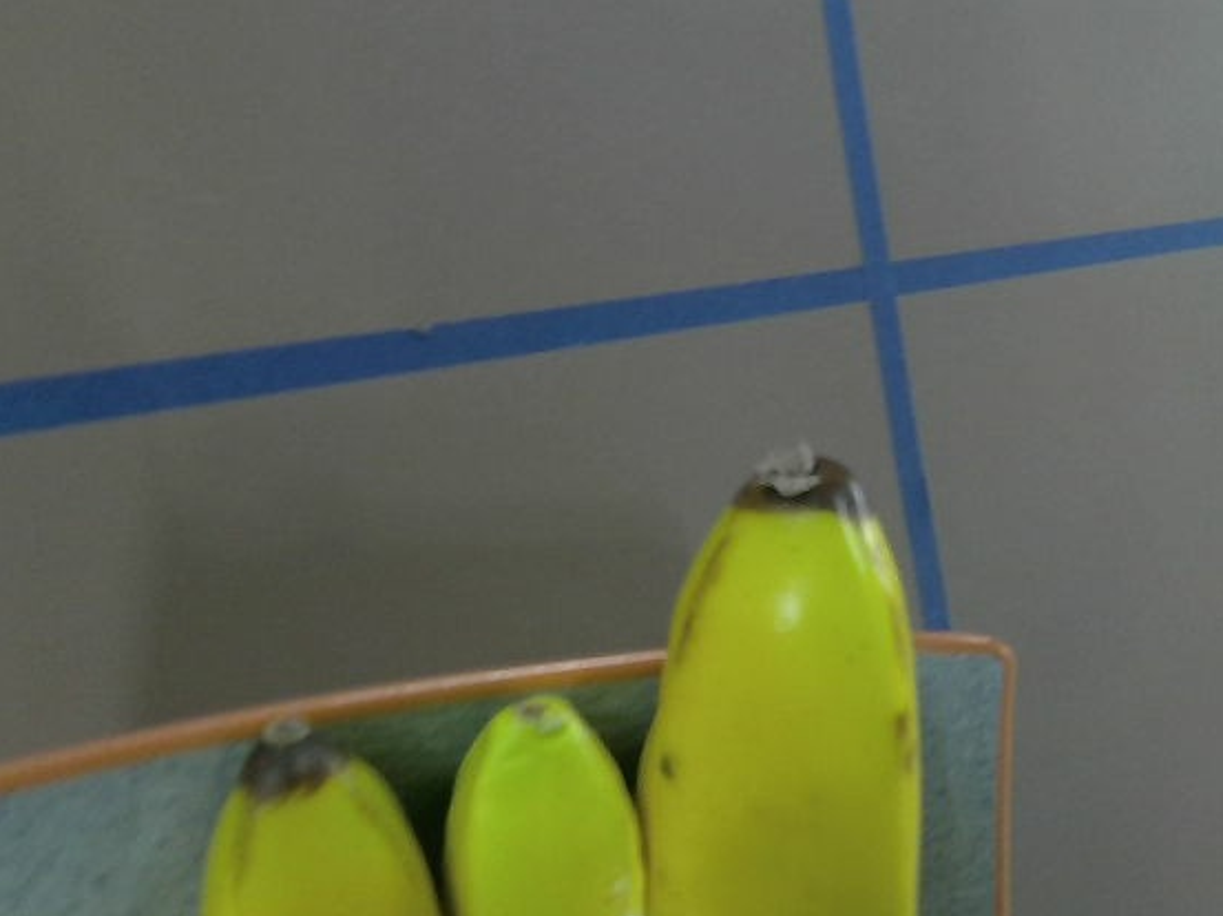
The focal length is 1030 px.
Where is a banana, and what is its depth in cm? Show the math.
Location: (317, 868)
Edge pixels: (213, 835), (412, 835)
Span in pixels = 412 - 213 = 199 px
True span ≈ 2.8 cm
Distance from the camera = focal length × true span / span in pixels = 1030 × 2.8 / 199 = 14.5 cm
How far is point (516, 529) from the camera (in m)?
0.244
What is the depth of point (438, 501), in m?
0.235
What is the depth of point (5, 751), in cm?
19.4
